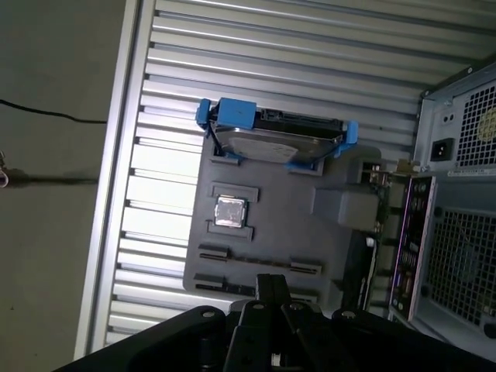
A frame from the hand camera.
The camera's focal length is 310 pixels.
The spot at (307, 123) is 154 mm above the work surface.
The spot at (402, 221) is 0 mm above the work surface.
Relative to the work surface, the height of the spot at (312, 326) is 280 mm.
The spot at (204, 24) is 0 mm above the work surface.
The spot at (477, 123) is 87 mm above the work surface.
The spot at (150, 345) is 291 mm above the work surface.
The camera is 378 mm above the work surface.
